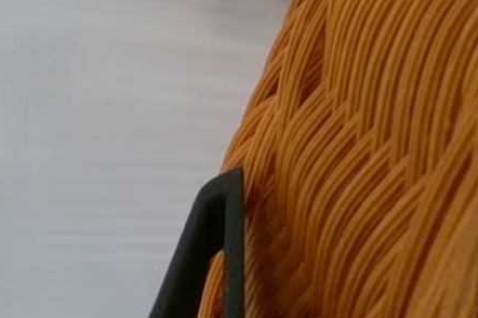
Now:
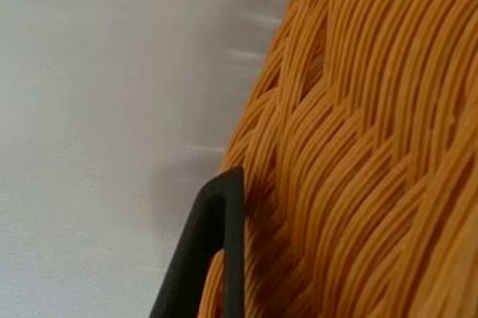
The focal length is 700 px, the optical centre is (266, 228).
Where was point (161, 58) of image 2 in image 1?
[257, 30]
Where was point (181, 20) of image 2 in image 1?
[269, 0]
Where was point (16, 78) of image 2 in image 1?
[164, 47]
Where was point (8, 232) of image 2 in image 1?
[154, 167]
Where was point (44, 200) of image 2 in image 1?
[179, 142]
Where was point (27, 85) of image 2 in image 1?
[171, 52]
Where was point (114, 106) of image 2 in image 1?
[226, 66]
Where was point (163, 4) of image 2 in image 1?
out of view
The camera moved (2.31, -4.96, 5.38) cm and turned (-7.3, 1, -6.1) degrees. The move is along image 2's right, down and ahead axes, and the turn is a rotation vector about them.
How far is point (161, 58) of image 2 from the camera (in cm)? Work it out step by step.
In image 1: (257, 30)
Lens distortion: small
Without the rotation = (257, 30) rotated by (7.3, -1, 6.1) degrees = (271, -71)
Parallax in y = -71 - 58 = -129 px
Pixels from centre = -71 - 228 = -299 px
Depth = (focal length * move down - pixels from centre * move ahead) / parallax = (700 * (-4.96) - (-299) * 5.38) / (-129) = (-3472 - (-1608.62)) / (-129) = -1863.38 / (-129) = 14.4 cm
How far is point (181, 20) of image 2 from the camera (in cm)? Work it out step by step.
In image 1: (269, 0)
Lens distortion: small
Without the rotation = (269, 0) rotated by (7.3, -1, 6.1) degrees = (287, -102)
Parallax in y = -102 - 20 = -122 px
Pixels from centre = -102 - 228 = -330 px
Depth = (focal length * move down - pixels from centre * move ahead) / parallax = (700 * (-4.96) - (-330) * 5.38) / (-122) = (-3472 - (-1775.4)) / (-122) = -1696.6 / (-122) = 13.9 cm
